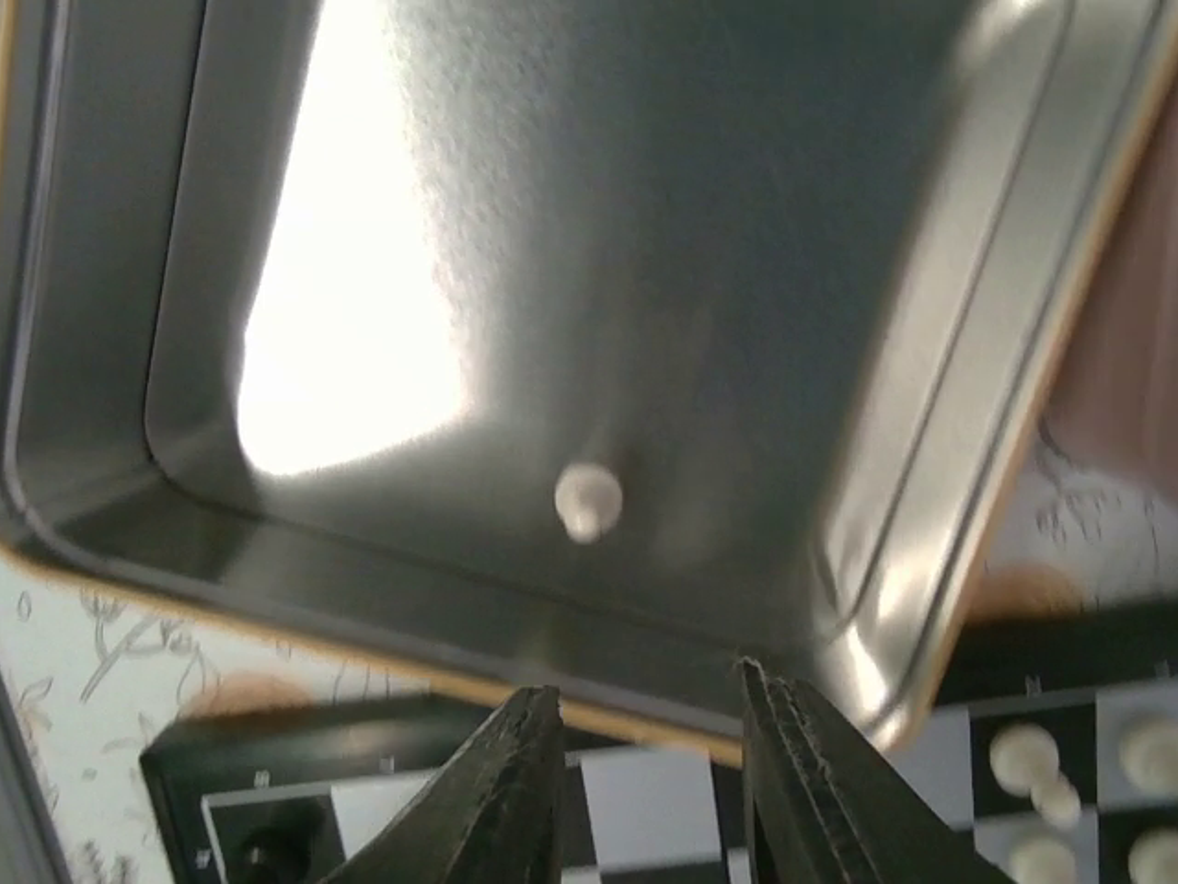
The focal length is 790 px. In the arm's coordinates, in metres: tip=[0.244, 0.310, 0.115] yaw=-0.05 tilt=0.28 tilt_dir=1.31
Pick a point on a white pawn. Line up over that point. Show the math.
White pawn: pixel (1158, 750)
Where the gripper would land: (651, 517)
Gap right in the picture ≈ 0.123 m
Gap up in the picture ≈ -0.057 m
Picture right, in the arm's axes = (cos(yaw), sin(yaw)) = (cos(-0.05), sin(-0.05)) = (0.999, -0.050)
Picture up, in the arm's axes = (-sin(yaw), cos(yaw)) = (0.050, 0.999)
Move = gap right × picture right + gap up × picture up = 0.123 × (0.999, -0.050) + (-0.057) × (0.050, 0.999) = (0.120, -0.063) m
New position = tip + move = (0.244, 0.310) + (0.120, -0.063) = (0.364, 0.247) m
Length of the move = √(0.120² + (-0.063)²) = 0.136 m
Lined up to begin with (within 0.02 m)? 0.136 ≥ 0.02, so no
